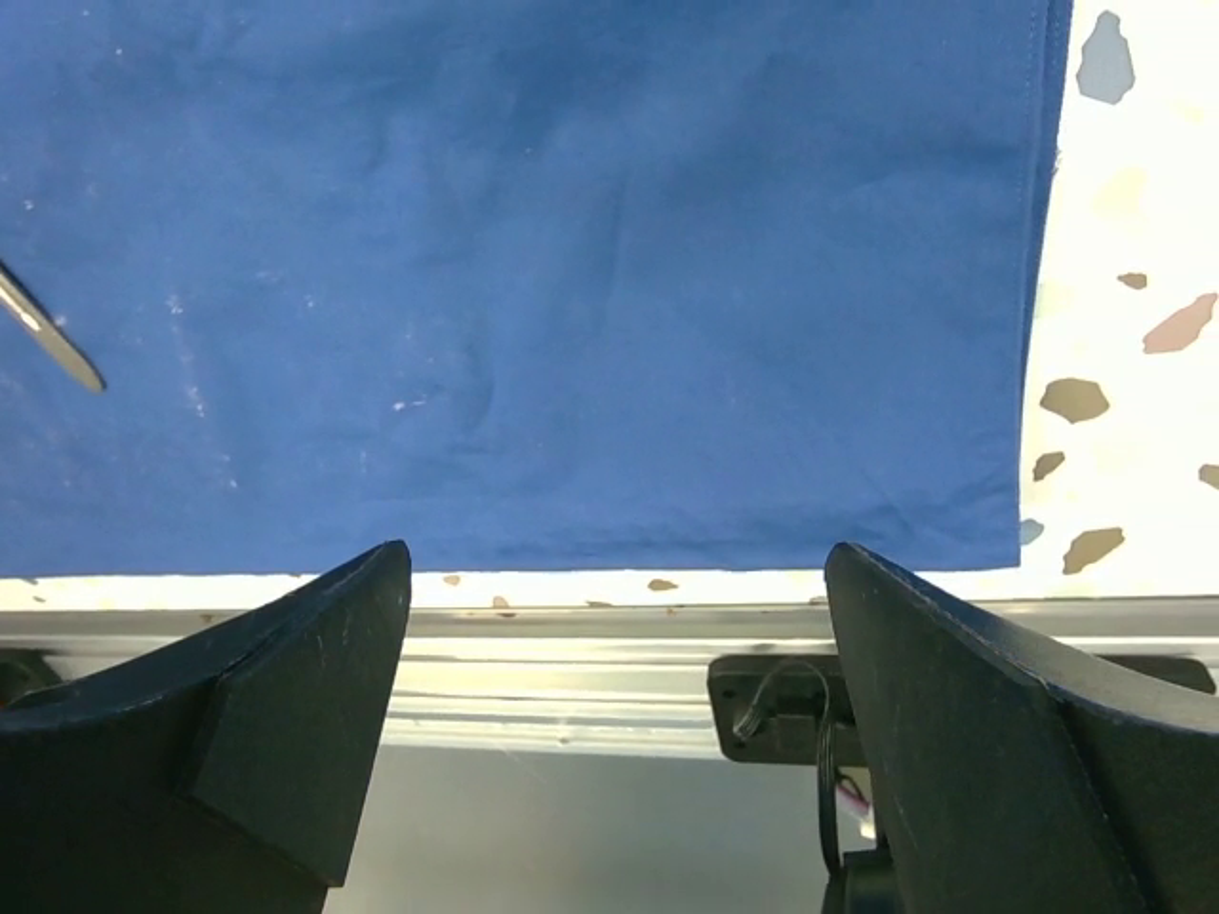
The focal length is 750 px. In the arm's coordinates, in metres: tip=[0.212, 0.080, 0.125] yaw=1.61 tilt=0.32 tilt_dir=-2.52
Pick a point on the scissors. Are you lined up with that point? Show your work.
Scissors: pixel (14, 296)
Spot straight below the gripper: (685, 325)
Error right in the picture ≈ -0.249 m
Error up in the picture ≈ -0.004 m
Picture right, in the arm's axes = (cos(yaw), sin(yaw)) = (cos(1.61), sin(1.61)) = (-0.039, 0.999)
Picture up, in the arm's axes = (-sin(yaw), cos(yaw)) = (-0.999, -0.039)
Move = error right × picture right + error up × picture up = -0.249 × (-0.039, 0.999) + (-0.004) × (-0.999, -0.039) = (0.014, -0.249) m
Target = tip + move = (0.212, 0.080) + (0.014, -0.249) = (0.226, -0.169) m
Distance to move = √(0.014² + (-0.249)²) = 0.249 m
Lined up (within 0.02 m)? 0.249 ≥ 0.02, so no
